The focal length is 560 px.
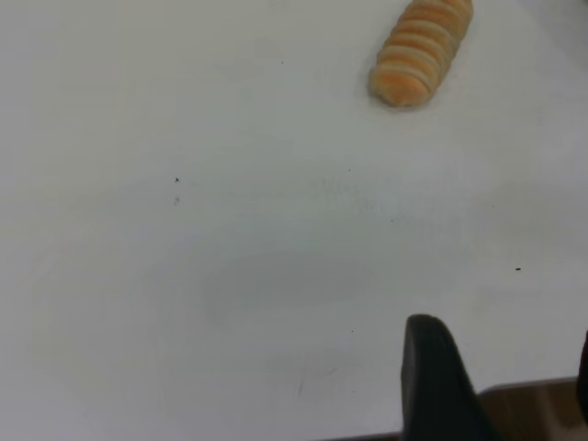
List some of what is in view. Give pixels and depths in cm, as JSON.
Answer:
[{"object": "brown strip", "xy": [543, 409], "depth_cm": 40.4}, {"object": "bread", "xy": [422, 50], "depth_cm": 51.3}]

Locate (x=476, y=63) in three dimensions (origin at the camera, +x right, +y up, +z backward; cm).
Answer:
(17.3, 16.1, -55.6)

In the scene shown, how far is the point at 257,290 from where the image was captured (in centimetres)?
44.9

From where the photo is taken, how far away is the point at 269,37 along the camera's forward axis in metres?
0.578

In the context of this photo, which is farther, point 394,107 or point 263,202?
point 394,107

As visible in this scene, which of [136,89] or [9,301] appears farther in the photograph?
[136,89]

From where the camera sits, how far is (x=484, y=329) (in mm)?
431

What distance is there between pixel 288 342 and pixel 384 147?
0.657 ft

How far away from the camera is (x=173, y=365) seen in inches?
16.69

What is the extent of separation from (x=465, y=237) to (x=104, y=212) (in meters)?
0.306

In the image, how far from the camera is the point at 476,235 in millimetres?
468

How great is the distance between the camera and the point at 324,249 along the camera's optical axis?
1.527 feet

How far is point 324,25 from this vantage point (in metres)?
0.585

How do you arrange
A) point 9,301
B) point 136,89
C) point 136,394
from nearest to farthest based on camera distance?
point 136,394, point 9,301, point 136,89

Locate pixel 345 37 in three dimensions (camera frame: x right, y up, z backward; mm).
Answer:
(47, 194, -576)

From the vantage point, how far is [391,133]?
0.519m

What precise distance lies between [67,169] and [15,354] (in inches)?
6.58

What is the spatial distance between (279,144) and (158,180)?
0.114m
